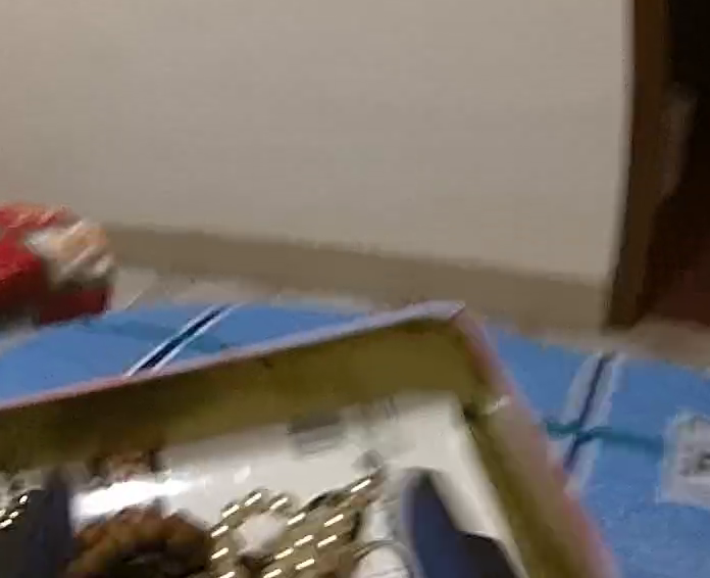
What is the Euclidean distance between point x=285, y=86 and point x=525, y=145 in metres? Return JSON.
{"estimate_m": 0.49}
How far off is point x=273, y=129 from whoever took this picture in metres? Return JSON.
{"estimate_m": 1.28}
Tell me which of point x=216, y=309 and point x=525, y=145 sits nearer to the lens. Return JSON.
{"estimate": "point x=216, y=309"}
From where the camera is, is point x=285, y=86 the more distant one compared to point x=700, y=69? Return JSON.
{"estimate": false}
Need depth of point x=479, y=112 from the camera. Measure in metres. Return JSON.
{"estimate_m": 1.13}
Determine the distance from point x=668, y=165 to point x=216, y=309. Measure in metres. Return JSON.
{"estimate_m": 1.72}
